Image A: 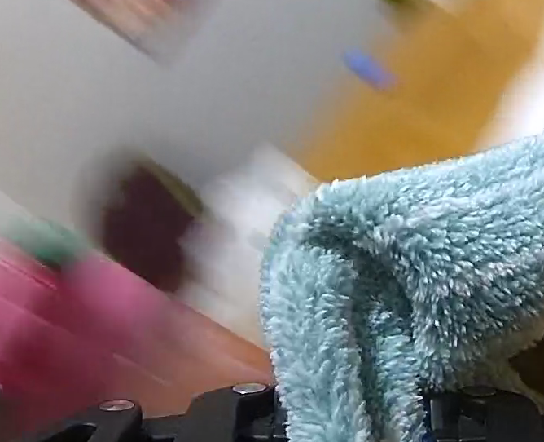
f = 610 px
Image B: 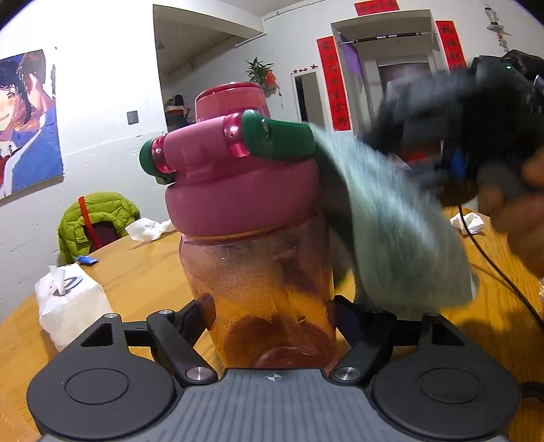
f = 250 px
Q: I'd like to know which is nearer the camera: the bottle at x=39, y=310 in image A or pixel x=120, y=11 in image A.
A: the bottle at x=39, y=310 in image A
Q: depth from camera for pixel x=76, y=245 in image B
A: 1.26 metres
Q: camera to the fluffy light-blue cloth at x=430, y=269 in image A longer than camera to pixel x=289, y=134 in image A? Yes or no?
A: no
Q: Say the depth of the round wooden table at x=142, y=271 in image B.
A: 0.49 metres
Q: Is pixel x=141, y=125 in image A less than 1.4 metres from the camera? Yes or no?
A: no
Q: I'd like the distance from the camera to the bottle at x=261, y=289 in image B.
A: 0.11 metres
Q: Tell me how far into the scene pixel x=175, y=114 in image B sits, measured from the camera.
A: 4.14 metres
